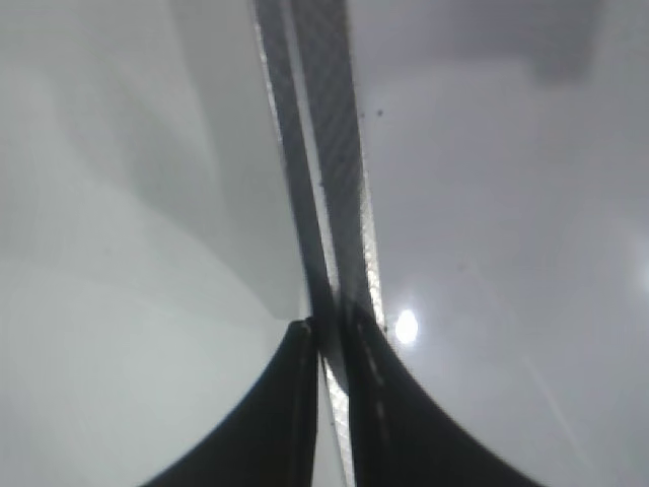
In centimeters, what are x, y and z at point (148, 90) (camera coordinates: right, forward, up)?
(-4.0, 11.4, 3.1)

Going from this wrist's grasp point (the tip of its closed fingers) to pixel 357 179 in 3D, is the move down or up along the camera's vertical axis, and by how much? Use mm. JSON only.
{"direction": "up", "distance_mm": 43}

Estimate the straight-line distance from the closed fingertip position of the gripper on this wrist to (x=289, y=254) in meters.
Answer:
0.032

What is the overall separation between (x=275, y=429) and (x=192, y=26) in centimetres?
8.4

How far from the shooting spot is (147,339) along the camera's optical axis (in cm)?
14.7

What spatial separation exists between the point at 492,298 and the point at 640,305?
0.152 feet

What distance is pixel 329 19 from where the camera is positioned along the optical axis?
0.105 m

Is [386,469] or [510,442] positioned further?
[510,442]

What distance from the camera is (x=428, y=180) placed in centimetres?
12.7

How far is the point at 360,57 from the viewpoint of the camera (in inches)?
4.30

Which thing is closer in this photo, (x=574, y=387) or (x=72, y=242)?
(x=72, y=242)

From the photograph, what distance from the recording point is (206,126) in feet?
0.390

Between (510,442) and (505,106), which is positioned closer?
(505,106)

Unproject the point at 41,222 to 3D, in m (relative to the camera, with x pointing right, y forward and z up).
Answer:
(-0.071, 0.127, 0.001)

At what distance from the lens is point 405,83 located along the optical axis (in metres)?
0.115

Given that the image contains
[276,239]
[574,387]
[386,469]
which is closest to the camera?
[386,469]

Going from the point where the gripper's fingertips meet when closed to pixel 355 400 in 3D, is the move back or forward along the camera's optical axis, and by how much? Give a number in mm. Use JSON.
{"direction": "back", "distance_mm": 22}

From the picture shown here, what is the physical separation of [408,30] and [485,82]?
0.073ft

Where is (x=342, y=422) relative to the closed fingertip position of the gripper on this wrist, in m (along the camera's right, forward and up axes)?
(0.003, 0.026, -0.026)

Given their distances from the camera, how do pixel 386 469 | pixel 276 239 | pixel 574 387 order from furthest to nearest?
1. pixel 574 387
2. pixel 276 239
3. pixel 386 469

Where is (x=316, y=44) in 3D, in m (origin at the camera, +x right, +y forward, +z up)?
(-0.002, 0.105, 0.038)

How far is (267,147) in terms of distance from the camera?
0.119 m

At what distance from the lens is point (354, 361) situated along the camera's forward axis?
9.8 centimetres

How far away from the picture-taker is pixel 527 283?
0.474 feet

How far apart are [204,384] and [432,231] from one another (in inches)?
3.35

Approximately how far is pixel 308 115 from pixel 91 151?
53 millimetres

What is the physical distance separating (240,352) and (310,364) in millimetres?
63
